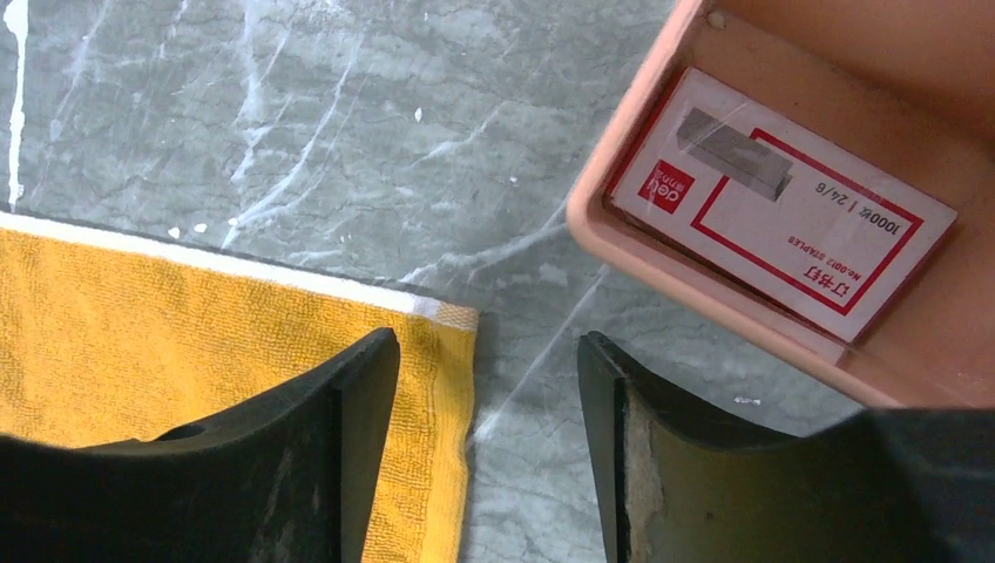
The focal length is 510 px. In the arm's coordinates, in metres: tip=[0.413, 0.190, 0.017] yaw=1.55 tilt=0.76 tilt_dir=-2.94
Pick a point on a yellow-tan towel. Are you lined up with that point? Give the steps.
Yellow-tan towel: at (156, 329)
Going straight down, the gripper lands at: (494, 335)
Error right in the image ≈ -0.124 m
Error up in the image ≈ -0.004 m
Image right, in the arm's axes = (cos(yaw), sin(yaw)) = (cos(1.55), sin(1.55)) = (0.021, 1.000)
Image up, in the arm's axes = (-sin(yaw), cos(yaw)) = (-1.000, 0.021)
Move = error right × image right + error up × image up = -0.124 × (0.021, 1.000) + (-0.004) × (-1.000, 0.021) = (0.001, -0.124) m
Target = tip + move = (0.413, 0.190) + (0.001, -0.124) = (0.414, 0.066) m
Distance to move = √(0.001² + (-0.124)²) = 0.124 m
Lined up (within 0.02 m)? 0.124 ≥ 0.02, so no
